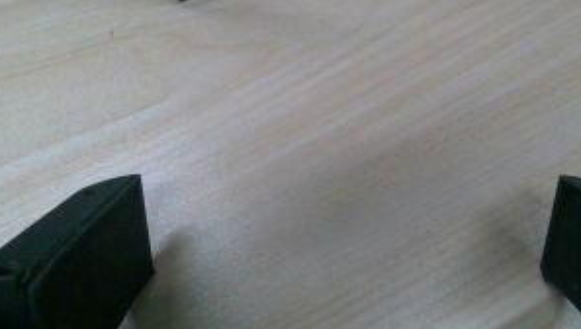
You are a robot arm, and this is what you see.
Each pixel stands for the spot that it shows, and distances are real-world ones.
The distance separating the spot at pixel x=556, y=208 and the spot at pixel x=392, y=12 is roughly 3 in.
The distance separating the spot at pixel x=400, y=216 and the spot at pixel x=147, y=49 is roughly 4 in.
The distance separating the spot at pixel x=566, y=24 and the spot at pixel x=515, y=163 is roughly 2 in.
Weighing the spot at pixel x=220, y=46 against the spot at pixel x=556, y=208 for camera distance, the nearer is the spot at pixel x=556, y=208.
